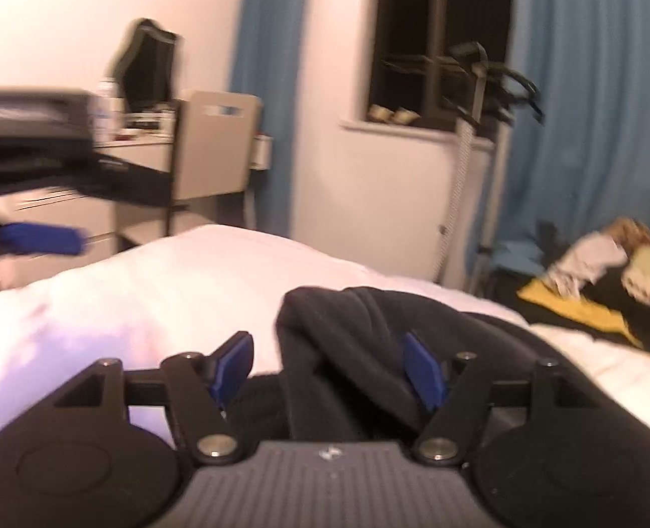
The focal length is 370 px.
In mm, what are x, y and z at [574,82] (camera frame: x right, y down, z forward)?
(909, -653, 1020)

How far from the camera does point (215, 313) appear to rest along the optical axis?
39.9 centimetres

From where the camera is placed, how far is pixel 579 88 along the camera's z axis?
1.016 metres

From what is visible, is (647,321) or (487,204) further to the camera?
(487,204)

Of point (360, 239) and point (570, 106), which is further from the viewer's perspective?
point (360, 239)

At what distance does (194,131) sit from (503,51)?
1257 mm

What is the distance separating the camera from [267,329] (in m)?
0.383

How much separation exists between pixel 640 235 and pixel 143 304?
138.3 cm

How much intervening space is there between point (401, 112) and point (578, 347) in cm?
142.6

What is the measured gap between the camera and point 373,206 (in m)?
1.663

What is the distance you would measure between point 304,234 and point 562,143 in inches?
50.62

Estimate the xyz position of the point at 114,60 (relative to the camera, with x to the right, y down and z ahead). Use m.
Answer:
(-0.881, -0.834, 1.210)

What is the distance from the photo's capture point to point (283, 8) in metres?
1.538

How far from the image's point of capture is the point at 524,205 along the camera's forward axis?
124.7 centimetres

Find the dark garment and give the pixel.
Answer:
[352, 327]

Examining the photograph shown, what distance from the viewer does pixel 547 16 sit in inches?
38.54

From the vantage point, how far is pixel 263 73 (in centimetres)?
168.8

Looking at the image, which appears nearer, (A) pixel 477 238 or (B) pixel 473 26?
(A) pixel 477 238

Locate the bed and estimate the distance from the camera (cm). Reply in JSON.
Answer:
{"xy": [136, 307], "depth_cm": 37.8}
